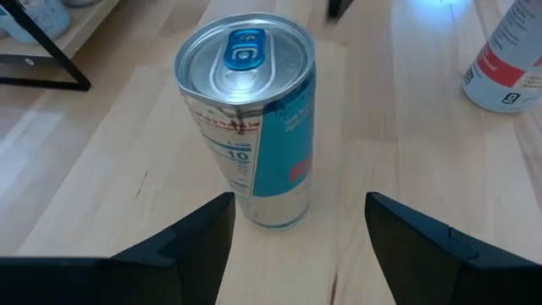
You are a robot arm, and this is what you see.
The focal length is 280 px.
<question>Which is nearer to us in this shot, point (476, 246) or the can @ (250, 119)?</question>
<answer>Point (476, 246) is nearer.</answer>
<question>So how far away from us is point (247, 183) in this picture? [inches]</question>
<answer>Approximately 5.4 in.</answer>
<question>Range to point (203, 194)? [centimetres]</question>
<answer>About 22.0 cm.</answer>
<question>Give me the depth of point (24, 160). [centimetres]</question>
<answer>Looks like 25.3 cm.</answer>
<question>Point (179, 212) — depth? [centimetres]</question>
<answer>Around 21.3 cm.</answer>
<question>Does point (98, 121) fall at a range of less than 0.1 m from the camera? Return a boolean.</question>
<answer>false</answer>
